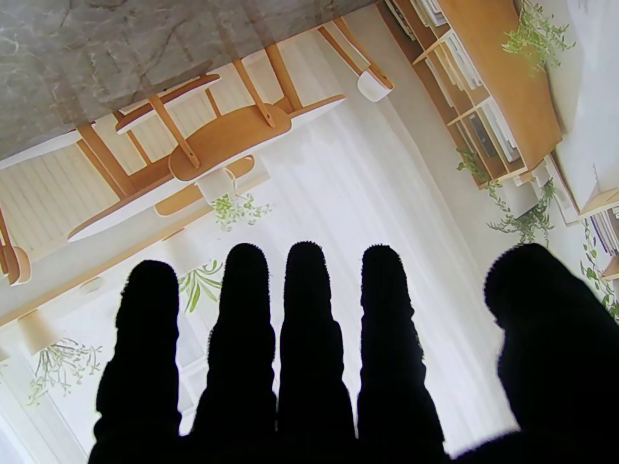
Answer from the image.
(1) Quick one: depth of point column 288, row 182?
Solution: 49.3 centimeters
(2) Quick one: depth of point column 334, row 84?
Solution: 52.7 centimeters
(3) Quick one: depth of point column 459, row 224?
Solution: 54.5 centimeters
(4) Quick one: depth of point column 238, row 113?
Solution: 49.3 centimeters
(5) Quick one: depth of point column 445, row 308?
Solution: 52.7 centimeters
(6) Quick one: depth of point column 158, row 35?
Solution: 32.8 centimeters
